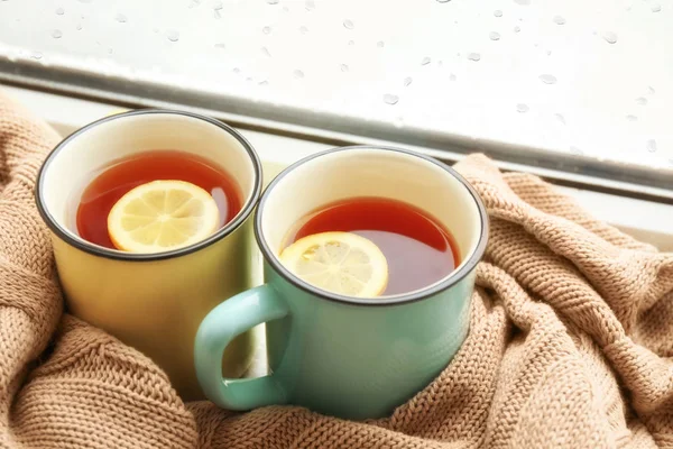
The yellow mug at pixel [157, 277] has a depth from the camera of 0.44 meters.
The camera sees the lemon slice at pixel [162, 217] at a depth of 0.47 meters.
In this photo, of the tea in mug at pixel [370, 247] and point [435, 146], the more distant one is point [435, 146].
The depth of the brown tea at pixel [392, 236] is 0.48 meters.
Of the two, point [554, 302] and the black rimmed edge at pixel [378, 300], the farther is point [554, 302].
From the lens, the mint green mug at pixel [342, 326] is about 0.42 meters away.
